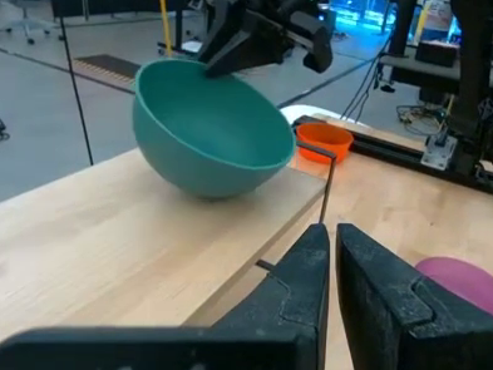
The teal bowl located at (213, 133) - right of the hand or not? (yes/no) no
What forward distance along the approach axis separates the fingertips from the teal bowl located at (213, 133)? 31.5 cm forward.
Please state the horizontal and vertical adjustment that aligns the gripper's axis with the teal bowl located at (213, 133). 10.1 cm left, then 5.4 cm down.
